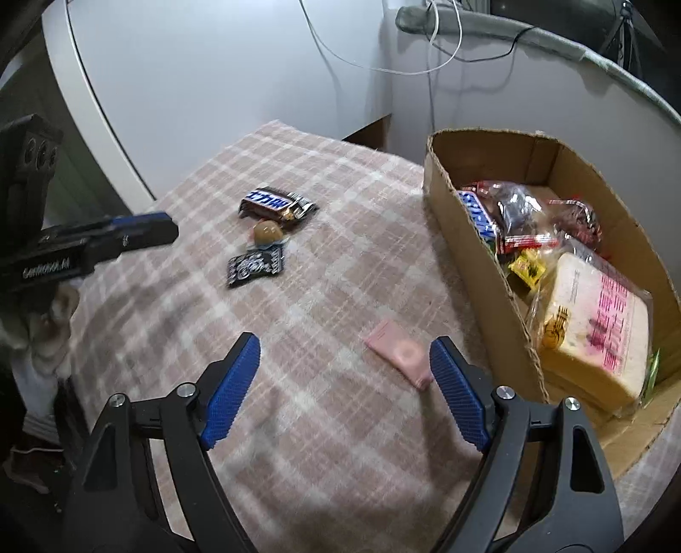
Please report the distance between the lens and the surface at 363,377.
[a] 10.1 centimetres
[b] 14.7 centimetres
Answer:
[b] 14.7 centimetres
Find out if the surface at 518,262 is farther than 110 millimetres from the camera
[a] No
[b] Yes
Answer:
[b] Yes
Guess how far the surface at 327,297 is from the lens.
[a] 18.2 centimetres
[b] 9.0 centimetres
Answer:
[a] 18.2 centimetres
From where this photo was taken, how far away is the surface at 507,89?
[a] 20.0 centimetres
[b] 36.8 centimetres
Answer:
[b] 36.8 centimetres
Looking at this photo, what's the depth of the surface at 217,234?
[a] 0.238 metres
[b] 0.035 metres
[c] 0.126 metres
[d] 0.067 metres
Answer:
[a] 0.238 metres
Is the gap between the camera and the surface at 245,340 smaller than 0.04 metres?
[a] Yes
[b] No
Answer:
[b] No
